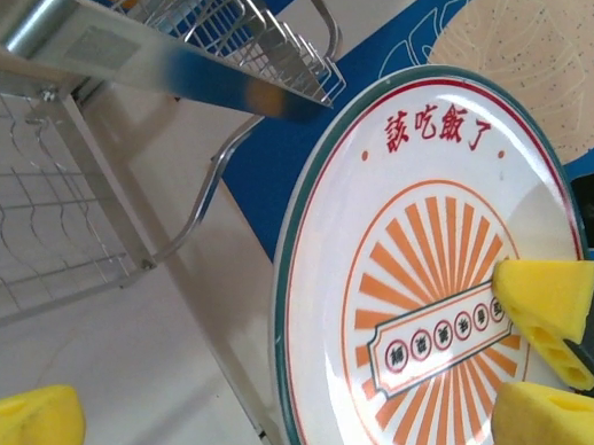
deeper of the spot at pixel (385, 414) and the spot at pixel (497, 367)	spot at pixel (497, 367)
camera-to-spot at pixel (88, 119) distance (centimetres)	79.5
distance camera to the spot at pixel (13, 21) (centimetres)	14.6
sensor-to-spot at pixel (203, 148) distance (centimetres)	73.3
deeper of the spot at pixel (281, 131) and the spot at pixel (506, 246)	spot at pixel (281, 131)
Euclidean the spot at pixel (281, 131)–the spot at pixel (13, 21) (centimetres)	54.8
